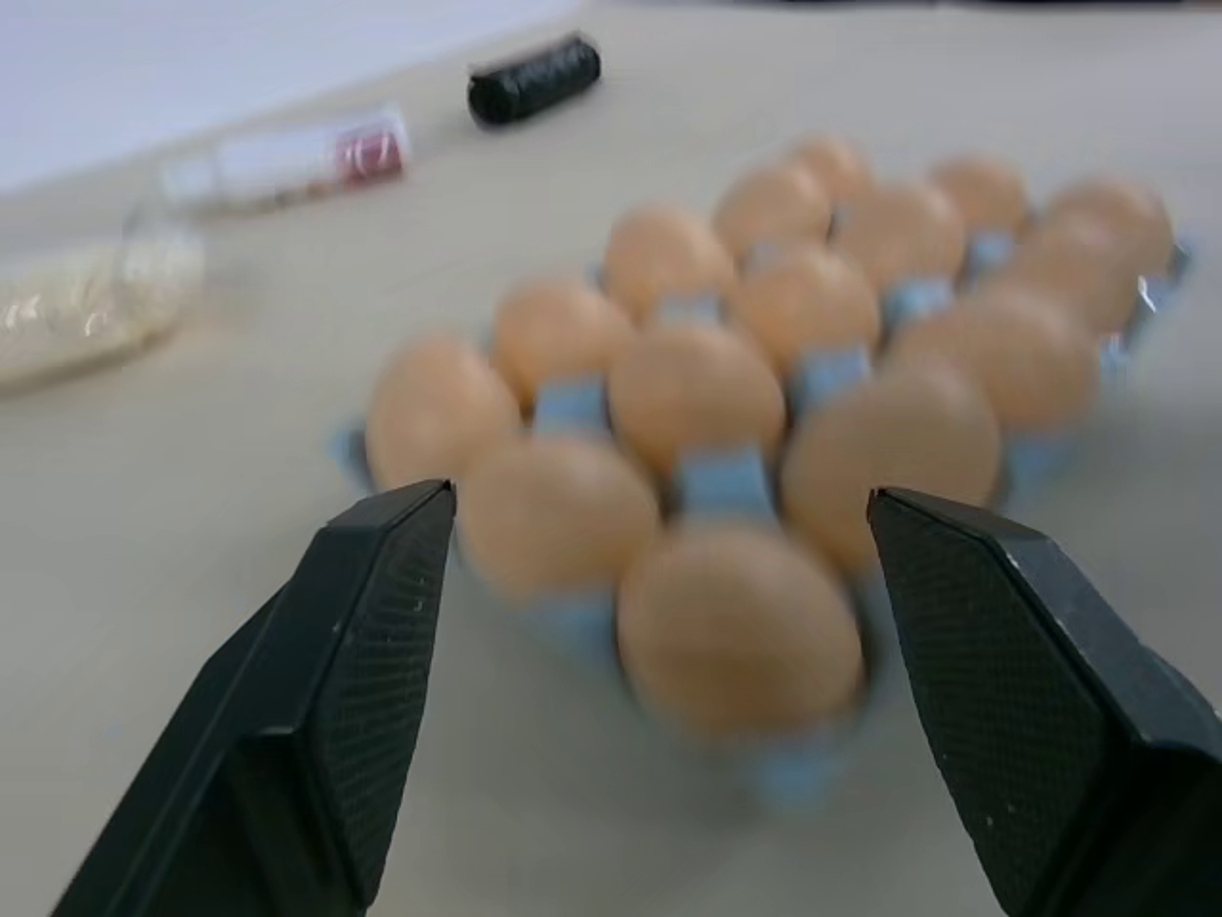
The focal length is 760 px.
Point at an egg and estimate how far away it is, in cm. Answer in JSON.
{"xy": [739, 640], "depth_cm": 12.1}
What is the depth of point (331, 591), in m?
0.068
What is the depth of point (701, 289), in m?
0.215
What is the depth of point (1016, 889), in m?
0.067
